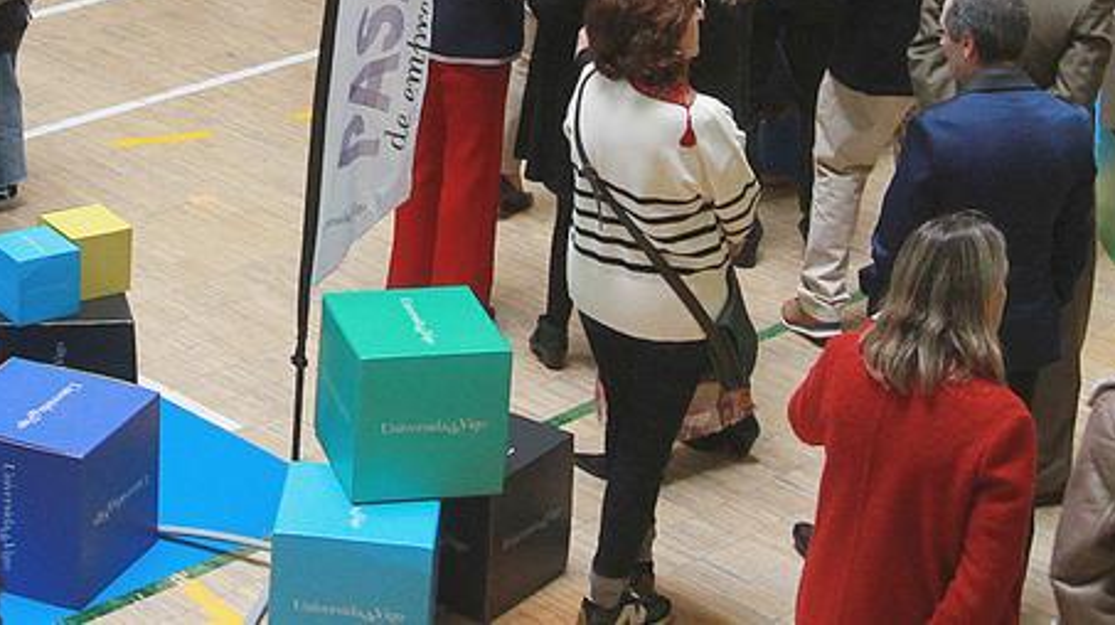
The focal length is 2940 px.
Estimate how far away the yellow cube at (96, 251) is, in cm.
634.4
